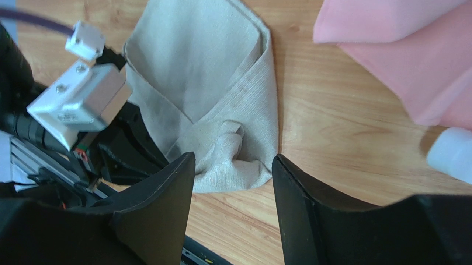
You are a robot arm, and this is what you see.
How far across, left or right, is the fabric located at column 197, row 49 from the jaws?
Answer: Left 0.041 m.
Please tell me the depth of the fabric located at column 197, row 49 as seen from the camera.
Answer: 0.275 m.
